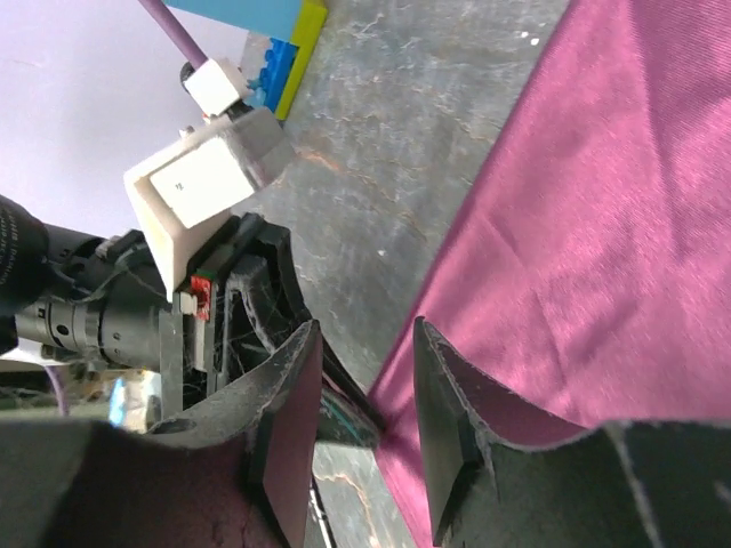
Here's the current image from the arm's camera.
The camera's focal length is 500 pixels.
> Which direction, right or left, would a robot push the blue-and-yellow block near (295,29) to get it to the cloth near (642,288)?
right
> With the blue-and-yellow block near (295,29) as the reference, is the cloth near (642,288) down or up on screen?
down
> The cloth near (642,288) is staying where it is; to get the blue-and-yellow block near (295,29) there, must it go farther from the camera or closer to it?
closer
